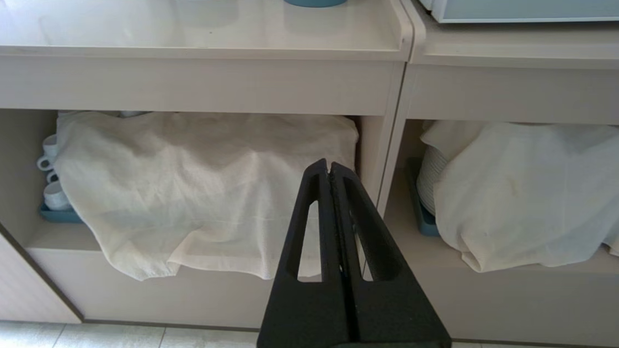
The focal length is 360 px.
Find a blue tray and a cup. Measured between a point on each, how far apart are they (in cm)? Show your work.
Blue tray: at (426, 219), depth: about 87.6 cm
Cup: at (55, 197), depth: about 87.9 cm
Difference in the image plane: about 90.7 cm
Depth difference = 87.9 - 87.6 = 0.3 cm
Distance = sqrt(difference in the image plane^2 + depth difference^2) = sqrt(90.7^2 + 0.3^2) = 90.7 cm
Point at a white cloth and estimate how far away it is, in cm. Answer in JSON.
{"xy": [180, 180], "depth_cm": 80.2}
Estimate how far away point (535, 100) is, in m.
0.517
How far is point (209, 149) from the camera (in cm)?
79.7
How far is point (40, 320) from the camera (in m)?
1.098
